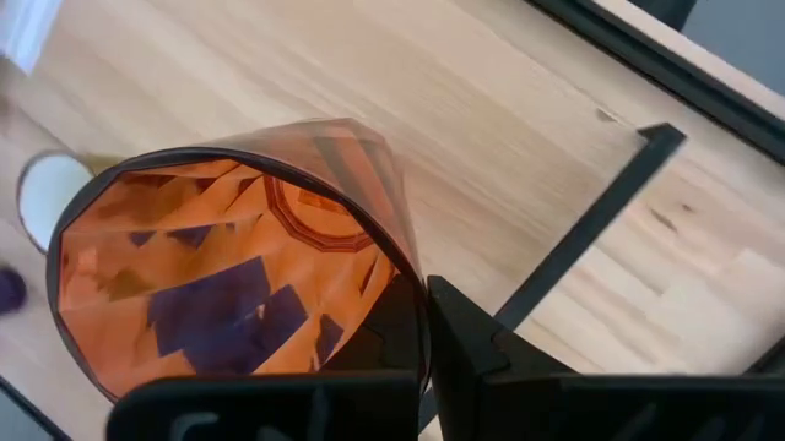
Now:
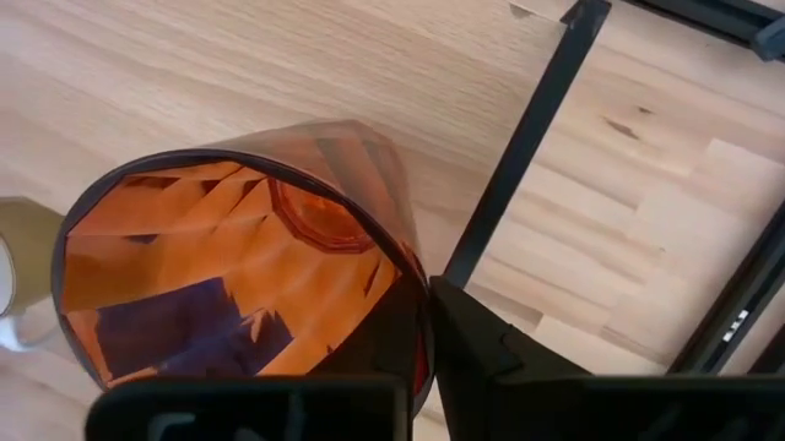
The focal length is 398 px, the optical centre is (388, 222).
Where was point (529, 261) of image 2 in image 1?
[551, 319]
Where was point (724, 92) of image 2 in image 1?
[764, 208]
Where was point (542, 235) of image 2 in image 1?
[569, 298]
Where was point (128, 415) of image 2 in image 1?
on the gripper
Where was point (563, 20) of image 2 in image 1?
[641, 132]
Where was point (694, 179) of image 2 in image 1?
[721, 280]
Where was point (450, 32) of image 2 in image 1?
[541, 119]
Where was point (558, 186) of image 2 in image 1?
[593, 258]
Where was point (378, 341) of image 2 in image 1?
on the gripper
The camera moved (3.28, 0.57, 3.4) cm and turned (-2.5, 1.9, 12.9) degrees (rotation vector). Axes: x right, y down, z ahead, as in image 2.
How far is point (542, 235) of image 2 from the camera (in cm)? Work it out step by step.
Same point in image 1: (569, 298)
Lens distortion: small
With the camera's turn undone = (569, 298) rotated by (2.5, -1.9, -12.9) degrees = (563, 239)
Disparity in x = 563 - 542 = 21 px
Pixels from centre = 563 - 388 = 175 px
Depth = (focal length * move right - pixels from centre * move ahead) / disparity = (398 * 3.28 - 175 * 3.4) / 21 = (1305.44 - 595) / 21 = 710.44 / 21 = 33.8 cm
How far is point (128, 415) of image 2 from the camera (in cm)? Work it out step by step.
Same point in image 1: it moves with the camera, so can't triangulate
Depth by eye ~ 3.5 cm
